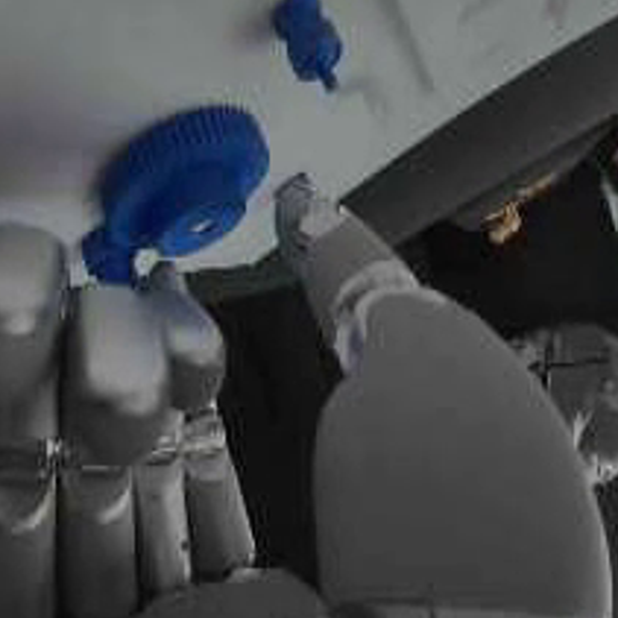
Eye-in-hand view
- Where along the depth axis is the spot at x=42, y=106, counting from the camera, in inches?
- Close to 3.0 inches.
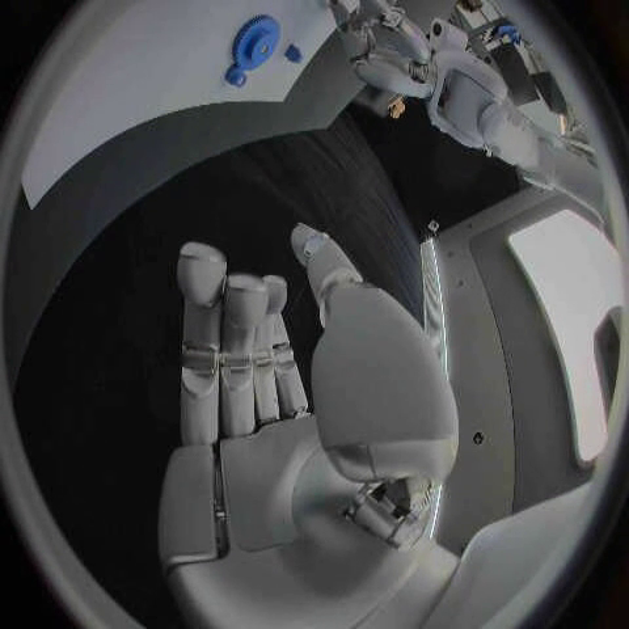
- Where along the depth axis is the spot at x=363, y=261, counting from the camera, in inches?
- Close to 45.6 inches.
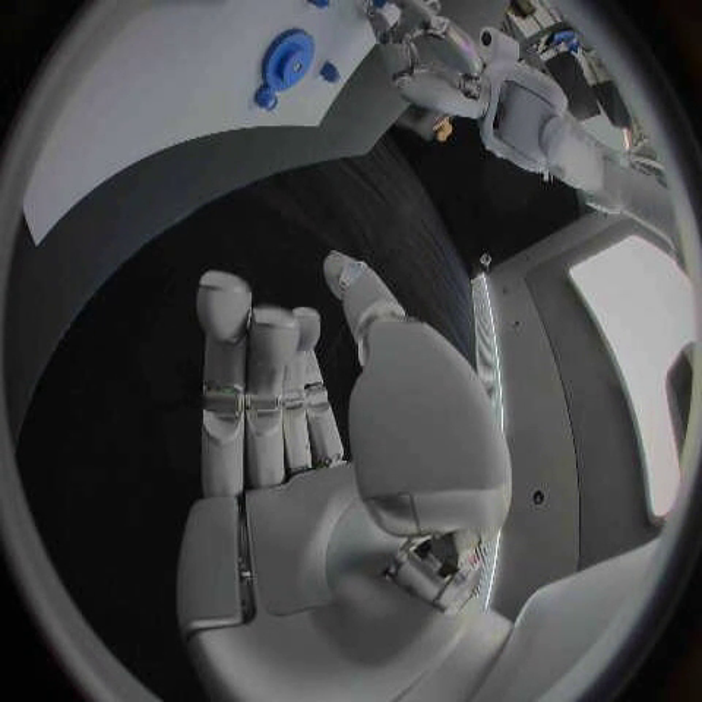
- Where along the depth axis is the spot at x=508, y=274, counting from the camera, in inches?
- Close to 76.1 inches.
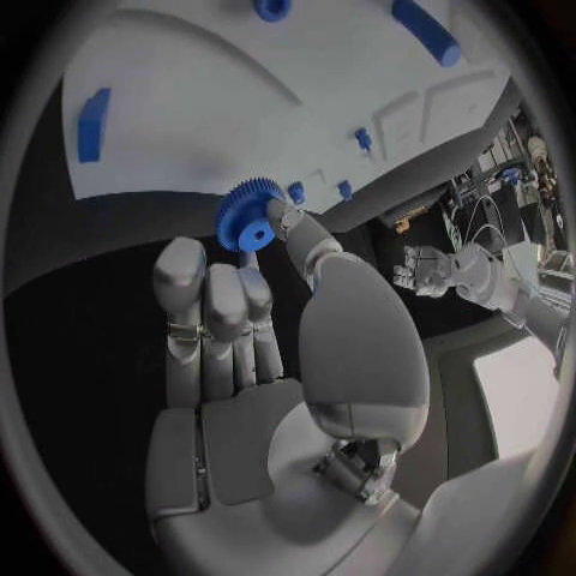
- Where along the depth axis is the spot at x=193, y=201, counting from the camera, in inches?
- Close to 6.3 inches.
